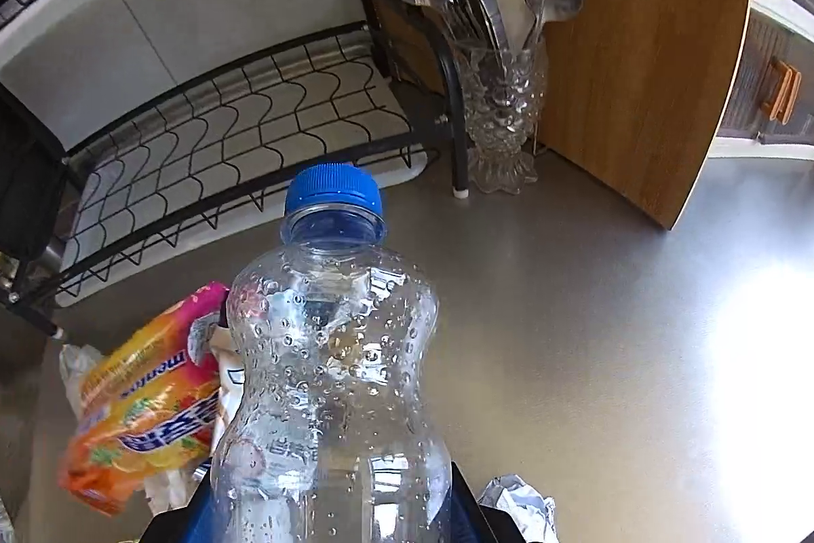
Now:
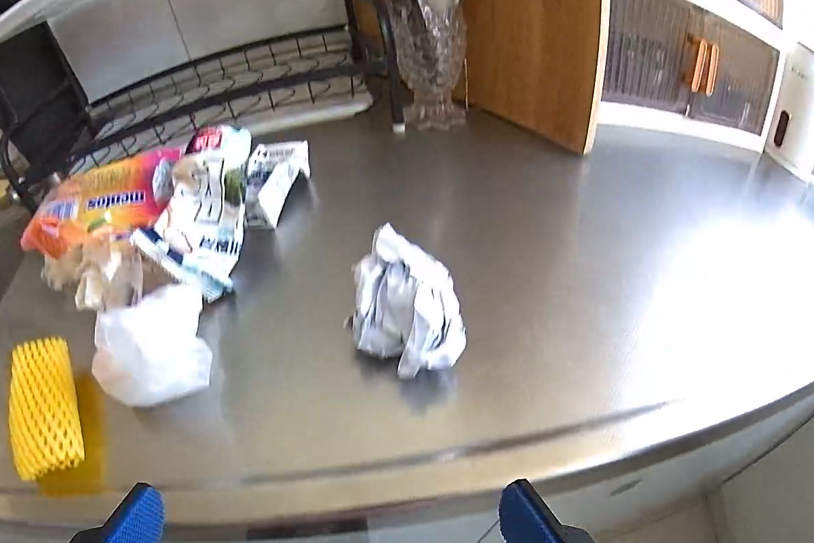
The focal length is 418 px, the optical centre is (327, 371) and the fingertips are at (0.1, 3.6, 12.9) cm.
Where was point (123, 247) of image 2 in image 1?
[178, 458]
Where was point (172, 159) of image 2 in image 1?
[206, 315]
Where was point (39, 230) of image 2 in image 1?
[76, 479]
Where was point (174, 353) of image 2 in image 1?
out of view
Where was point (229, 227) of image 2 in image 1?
[298, 421]
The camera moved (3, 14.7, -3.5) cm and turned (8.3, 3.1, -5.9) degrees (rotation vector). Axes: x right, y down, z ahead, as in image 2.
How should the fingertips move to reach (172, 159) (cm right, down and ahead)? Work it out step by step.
In image 1: (206, 315)
Lens distortion: too large to triangulate
Depth by eye ≈ 26.3 cm
Right of the camera ≈ -11.4 cm
Down from the camera ≈ -15.6 cm
Offset = (right, down, depth) - fingertips = (-11.4, -15.6, 26.3) - (0.1, 3.6, 12.9) = (-11.5, -19.2, 13.4) cm
If I closed now, would that point be between the fingertips? no
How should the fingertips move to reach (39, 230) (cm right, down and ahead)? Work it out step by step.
In image 1: (76, 479)
Lens distortion: too large to triangulate
Depth by eye ≈ 17.9 cm
Right of the camera ≈ -15.8 cm
Down from the camera ≈ -7.7 cm
Offset = (right, down, depth) - fingertips = (-15.8, -7.7, 17.9) - (0.1, 3.6, 12.9) = (-15.9, -11.3, 5.0) cm
If I closed now, would that point be between the fingertips? no
